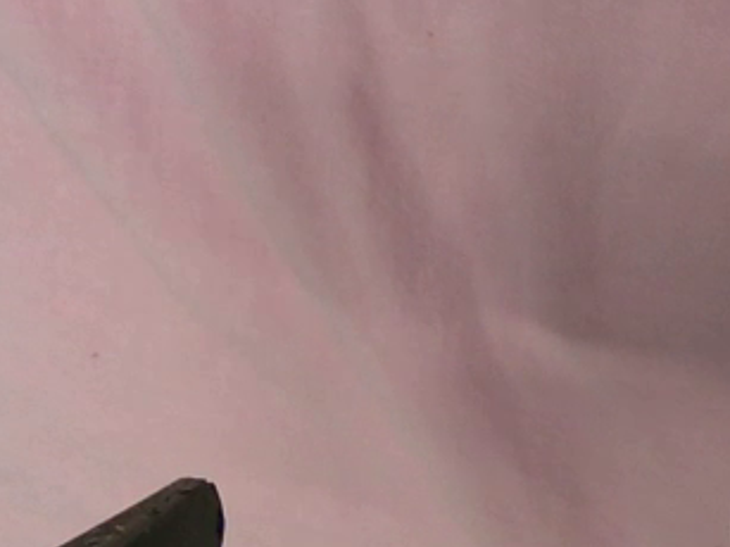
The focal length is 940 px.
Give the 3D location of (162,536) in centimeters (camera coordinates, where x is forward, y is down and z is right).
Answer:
(12.8, 3.6, -2.7)

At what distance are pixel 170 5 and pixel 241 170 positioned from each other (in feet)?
0.11

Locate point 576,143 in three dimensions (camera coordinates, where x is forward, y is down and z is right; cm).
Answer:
(16.2, -2.2, 3.7)

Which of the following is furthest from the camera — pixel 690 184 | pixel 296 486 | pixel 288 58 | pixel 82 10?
pixel 296 486

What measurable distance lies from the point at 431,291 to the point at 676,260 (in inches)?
1.99

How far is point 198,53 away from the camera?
194 mm

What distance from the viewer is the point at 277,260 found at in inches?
8.12

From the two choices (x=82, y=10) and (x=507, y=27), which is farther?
(x=82, y=10)

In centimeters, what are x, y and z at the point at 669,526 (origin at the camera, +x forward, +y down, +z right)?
(18.4, 5.2, 6.3)

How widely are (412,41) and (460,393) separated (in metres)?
0.07

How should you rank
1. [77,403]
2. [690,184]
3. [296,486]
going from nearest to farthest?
[690,184]
[296,486]
[77,403]

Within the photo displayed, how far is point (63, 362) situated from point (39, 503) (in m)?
0.06

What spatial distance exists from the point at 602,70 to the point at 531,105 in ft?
0.05

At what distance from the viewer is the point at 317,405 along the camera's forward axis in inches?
8.59

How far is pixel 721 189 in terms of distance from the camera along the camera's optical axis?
0.498 feet

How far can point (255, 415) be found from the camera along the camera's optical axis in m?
0.23

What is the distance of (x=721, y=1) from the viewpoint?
0.463ft

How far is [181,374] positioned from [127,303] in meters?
0.02

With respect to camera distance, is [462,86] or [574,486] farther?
[574,486]

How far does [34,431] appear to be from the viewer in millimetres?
278

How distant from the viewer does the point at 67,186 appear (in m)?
0.23

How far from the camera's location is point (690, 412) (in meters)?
0.17
